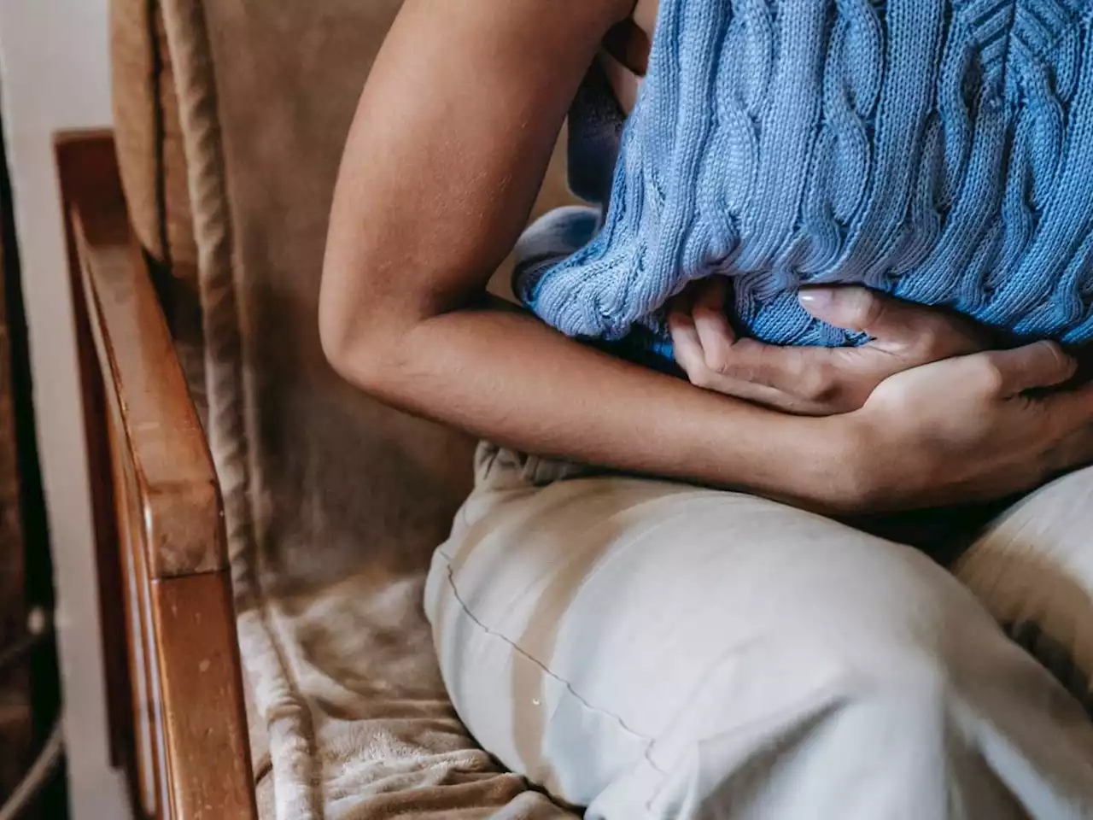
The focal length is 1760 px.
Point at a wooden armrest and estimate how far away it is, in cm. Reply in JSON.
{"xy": [147, 389], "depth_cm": 90.0}
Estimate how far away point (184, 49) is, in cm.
105.9
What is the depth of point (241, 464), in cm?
113.3
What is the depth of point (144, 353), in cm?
94.9
